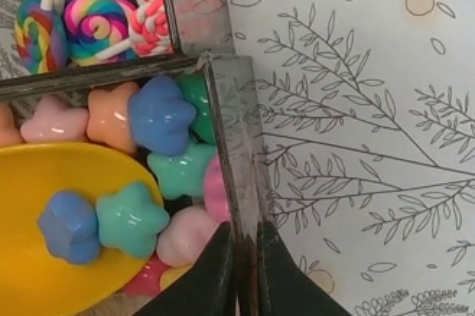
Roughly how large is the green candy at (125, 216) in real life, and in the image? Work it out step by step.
Real size ≈ 2.1 cm
Edge pixels: (110, 195), (152, 252)
Size in pixels = √((152 - 110)² + (252 - 195)²) = 71 px
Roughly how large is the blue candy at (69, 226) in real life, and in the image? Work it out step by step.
Real size ≈ 2.2 cm
Edge pixels: (56, 193), (84, 262)
Size in pixels = √((84 - 56)² + (262 - 193)²) = 74 px
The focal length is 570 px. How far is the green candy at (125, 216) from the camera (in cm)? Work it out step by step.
Depth = focal length · real size / size in pixels = 570 · 2.1 / 71 = 16.9 cm
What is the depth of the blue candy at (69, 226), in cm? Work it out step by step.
Depth = focal length · real size / size in pixels = 570 · 2.2 / 74 = 16.9 cm
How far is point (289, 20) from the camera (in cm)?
18.1
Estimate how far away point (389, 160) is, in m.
0.184
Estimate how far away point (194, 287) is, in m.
0.098
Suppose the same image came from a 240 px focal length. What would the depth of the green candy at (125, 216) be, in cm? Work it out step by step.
Depth = focal length · real size / size in pixels = 240 · 2.1 / 71 = 7.1 cm
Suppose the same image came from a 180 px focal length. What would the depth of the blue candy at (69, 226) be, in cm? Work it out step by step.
Depth = focal length · real size / size in pixels = 180 · 2.2 / 74 = 5.4 cm
